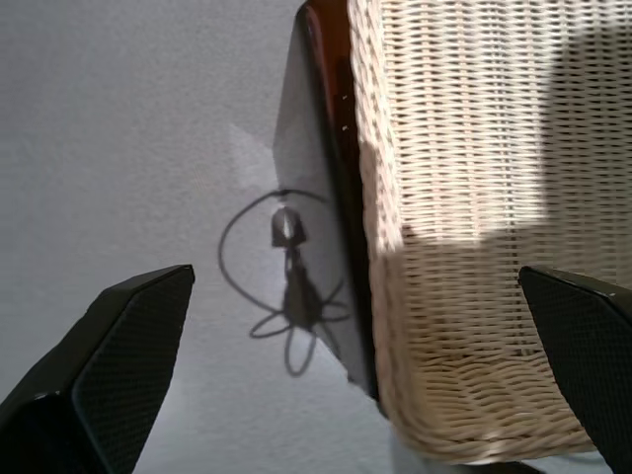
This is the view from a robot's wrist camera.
| pixel column 286, row 37 distance to camera | 58.0 centimetres |
| distance camera to pixel column 109, row 255 | 60.3 centimetres |
| farther from lens, pixel column 109, row 261 or pixel column 96, row 448 | pixel column 109, row 261 |
| pixel column 449, row 214 z-depth | 24.7 centimetres |
